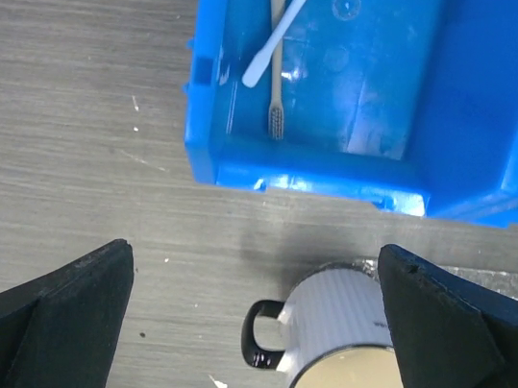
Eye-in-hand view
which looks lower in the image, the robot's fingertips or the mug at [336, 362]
The mug at [336, 362].

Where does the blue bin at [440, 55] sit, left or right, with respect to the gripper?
Right.

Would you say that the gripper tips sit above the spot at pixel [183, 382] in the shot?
Yes.

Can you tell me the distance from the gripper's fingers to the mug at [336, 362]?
11.7cm.

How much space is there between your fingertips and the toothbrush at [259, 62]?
14.6cm.

